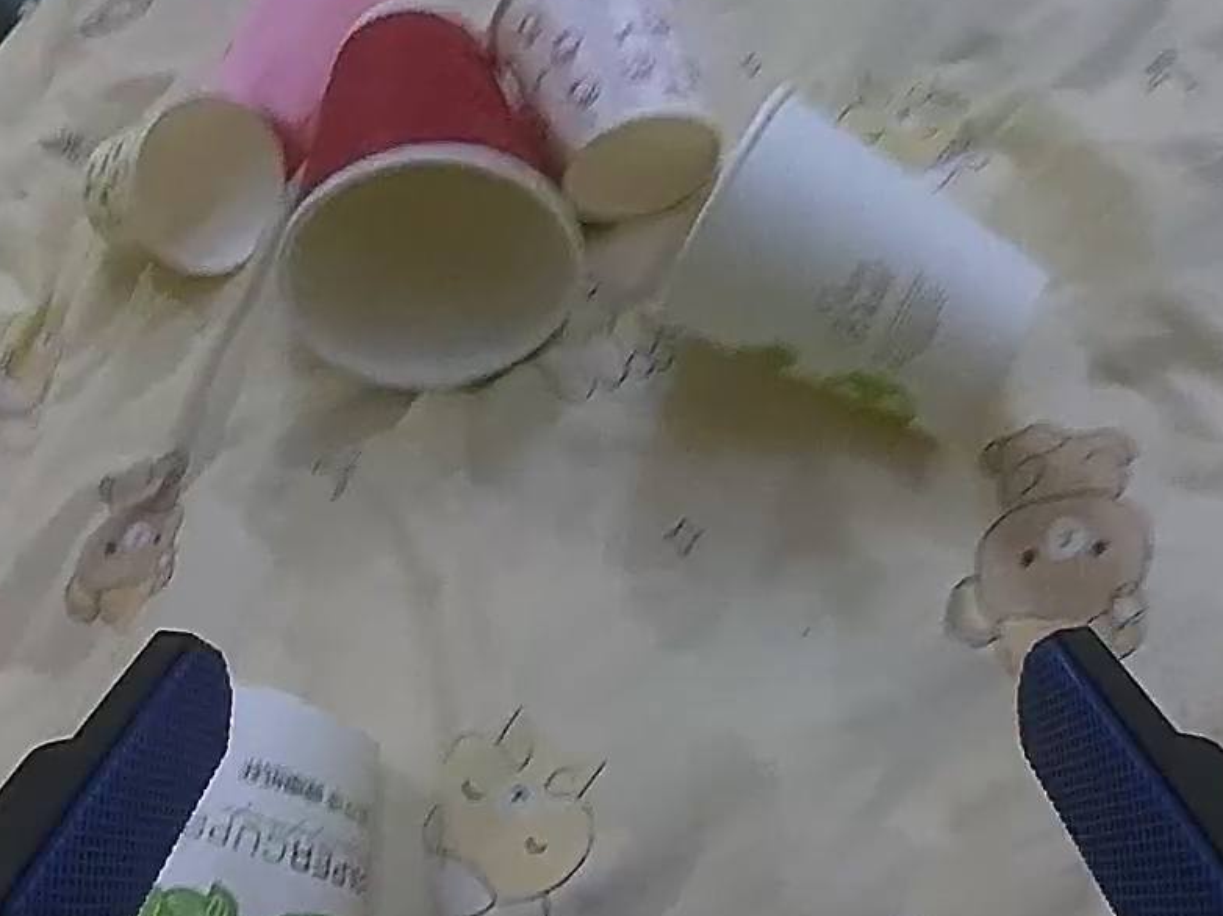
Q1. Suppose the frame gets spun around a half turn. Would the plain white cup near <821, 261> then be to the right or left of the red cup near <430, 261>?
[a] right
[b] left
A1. b

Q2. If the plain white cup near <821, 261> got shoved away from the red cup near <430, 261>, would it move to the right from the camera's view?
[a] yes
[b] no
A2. a

